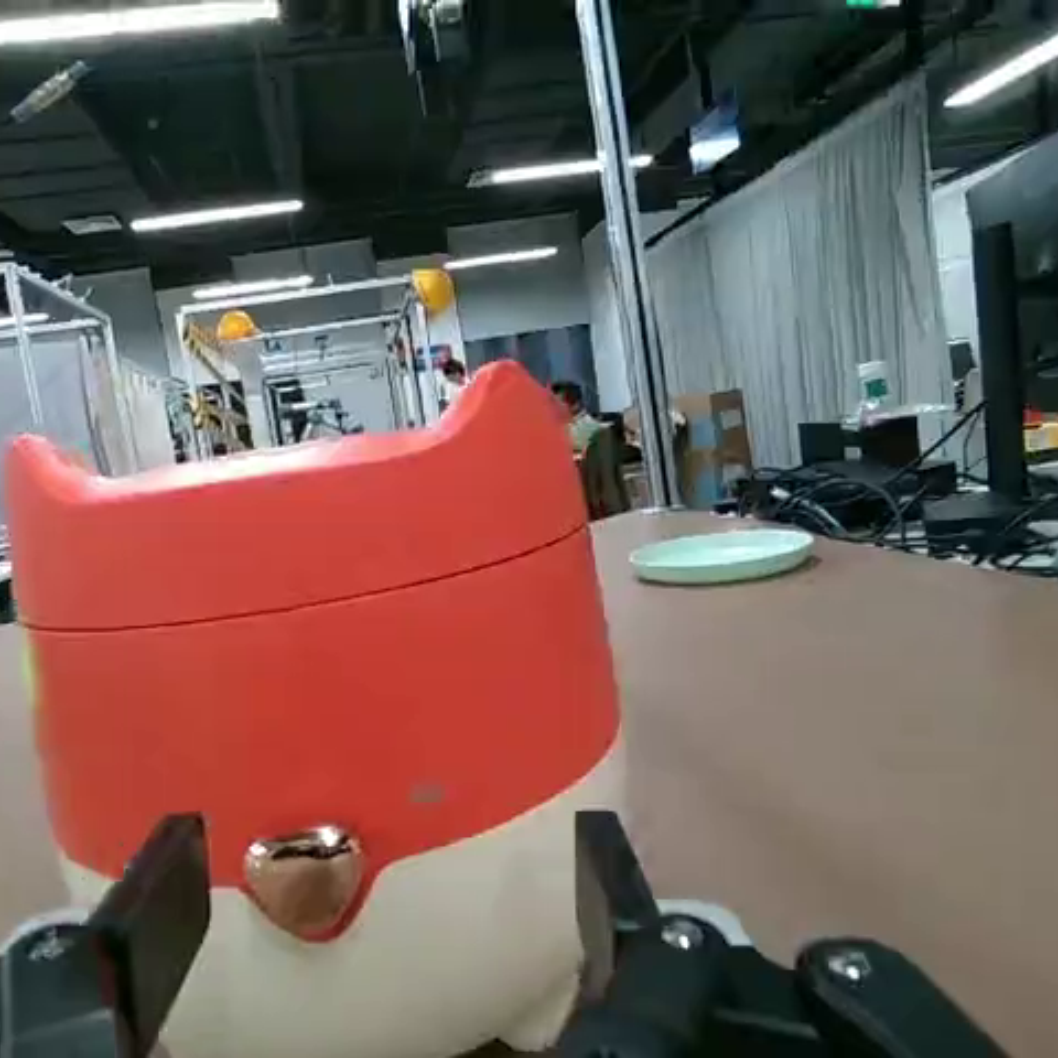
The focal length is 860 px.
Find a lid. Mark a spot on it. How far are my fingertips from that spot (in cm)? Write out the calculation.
Where the fingertips would meet: pixel (396, 831), depth: about 15.6 cm
Lid: pixel (375, 512), depth: about 18.8 cm
Forward = object depth - fingertip depth = 18.8 - 15.6 = 3.2 cm
Right of the fingertips: about -0.6 cm
Down from the fingertips: about -5.9 cm
Distance = sqrt(forward^2 + right^2 + down^2) = sqrt(3.2^2 + (-0.6)^2 + (-5.9)^2) = 6.7 cm
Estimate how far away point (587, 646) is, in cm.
22.9
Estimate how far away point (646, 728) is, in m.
0.480
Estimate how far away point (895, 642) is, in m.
0.557
